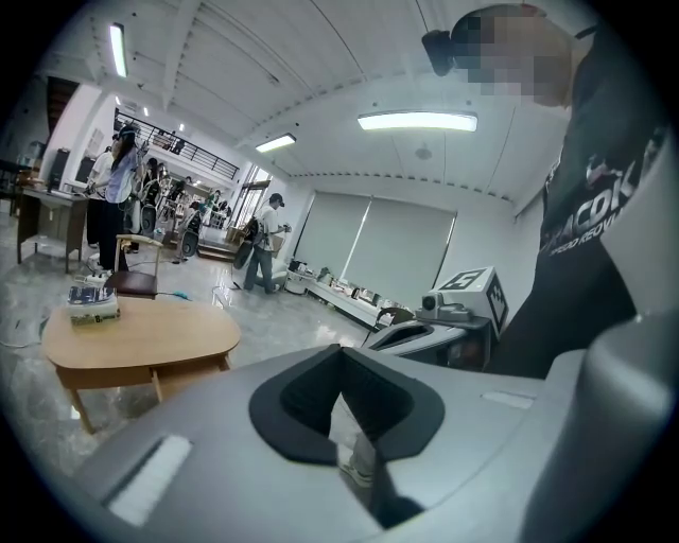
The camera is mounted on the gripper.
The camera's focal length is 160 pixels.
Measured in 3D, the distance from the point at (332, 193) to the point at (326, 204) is thirty-four centimetres.
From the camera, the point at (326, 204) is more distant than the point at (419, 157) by two hundred forty-seven centimetres.
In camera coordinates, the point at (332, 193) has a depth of four hundred nine centimetres.
